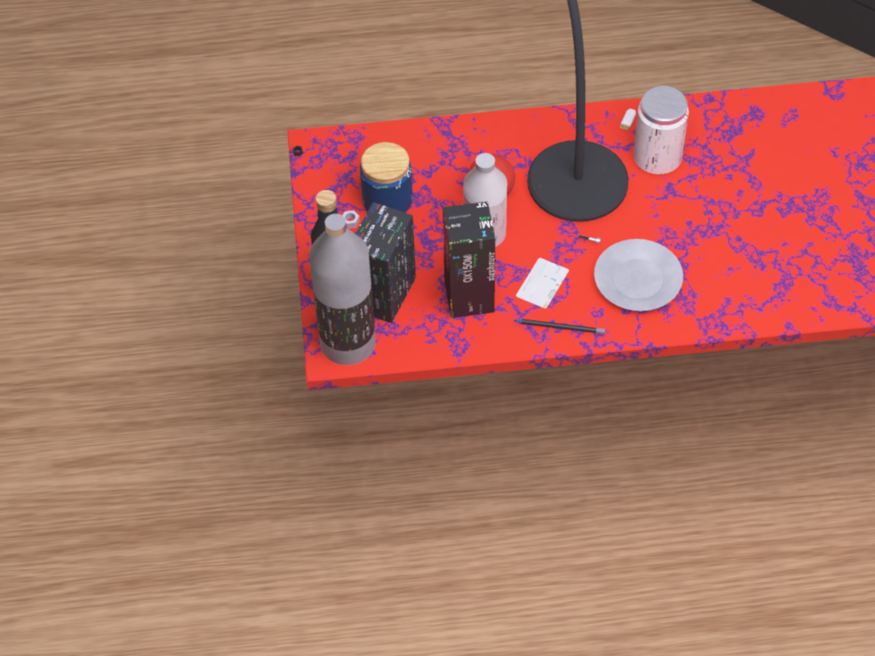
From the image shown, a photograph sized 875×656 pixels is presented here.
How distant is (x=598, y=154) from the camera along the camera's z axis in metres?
3.128

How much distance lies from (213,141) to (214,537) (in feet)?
3.137

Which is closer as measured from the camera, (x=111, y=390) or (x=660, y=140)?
(x=660, y=140)

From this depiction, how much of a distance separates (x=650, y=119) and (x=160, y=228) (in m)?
1.256

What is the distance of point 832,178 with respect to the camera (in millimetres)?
3112

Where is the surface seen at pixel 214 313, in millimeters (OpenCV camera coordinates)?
(-449, -29, 3745)

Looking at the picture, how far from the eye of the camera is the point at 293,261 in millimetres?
3815

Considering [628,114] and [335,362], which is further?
[628,114]

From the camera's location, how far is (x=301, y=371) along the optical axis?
3.663 meters

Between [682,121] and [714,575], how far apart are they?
2.872ft

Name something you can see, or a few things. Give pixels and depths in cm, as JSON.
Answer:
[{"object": "nut", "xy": [353, 216], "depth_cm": 307.7}, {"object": "plug", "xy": [628, 119], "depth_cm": 318.0}]

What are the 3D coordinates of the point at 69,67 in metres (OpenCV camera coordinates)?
(-0.813, -0.576, 4.126)

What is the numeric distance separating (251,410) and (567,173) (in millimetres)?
875

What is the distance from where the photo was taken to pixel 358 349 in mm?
2892

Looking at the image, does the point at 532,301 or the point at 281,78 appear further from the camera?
the point at 281,78

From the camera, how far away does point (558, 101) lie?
4043 millimetres

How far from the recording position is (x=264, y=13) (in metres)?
4.207

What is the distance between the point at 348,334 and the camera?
2.850 m
